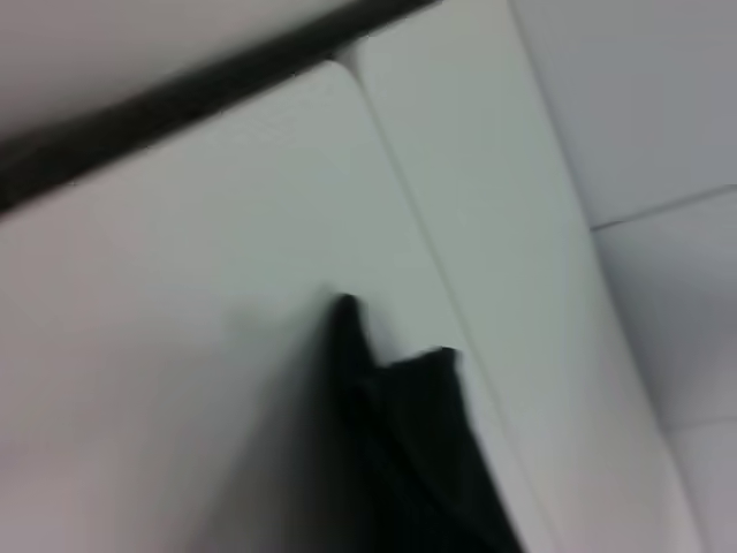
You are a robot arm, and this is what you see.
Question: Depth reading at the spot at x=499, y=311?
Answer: 21.3 inches

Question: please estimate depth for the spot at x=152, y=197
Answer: 9.4 inches

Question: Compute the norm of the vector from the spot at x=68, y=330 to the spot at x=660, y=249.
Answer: 38.6 inches

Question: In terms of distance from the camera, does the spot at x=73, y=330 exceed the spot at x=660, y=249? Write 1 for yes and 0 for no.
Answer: 0

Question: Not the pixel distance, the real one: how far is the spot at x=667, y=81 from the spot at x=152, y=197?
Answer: 34.4 inches

